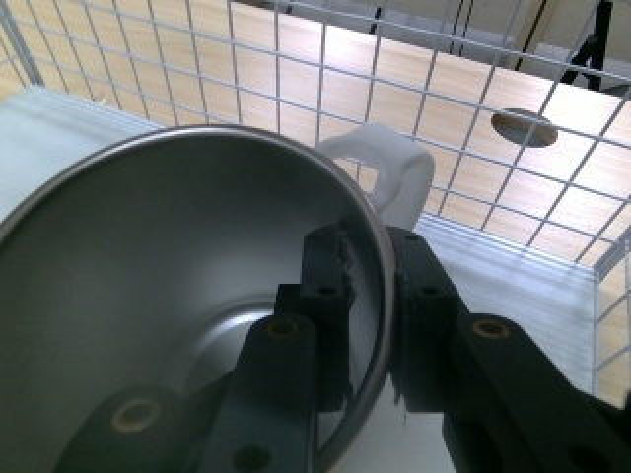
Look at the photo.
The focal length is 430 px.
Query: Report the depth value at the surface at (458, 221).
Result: 26.1 cm
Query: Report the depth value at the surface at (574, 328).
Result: 20.0 cm
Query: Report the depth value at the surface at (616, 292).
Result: 22.8 cm
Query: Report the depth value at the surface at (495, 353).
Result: 6.4 cm
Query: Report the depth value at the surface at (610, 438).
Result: 4.7 cm
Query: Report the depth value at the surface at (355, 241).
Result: 11.4 cm
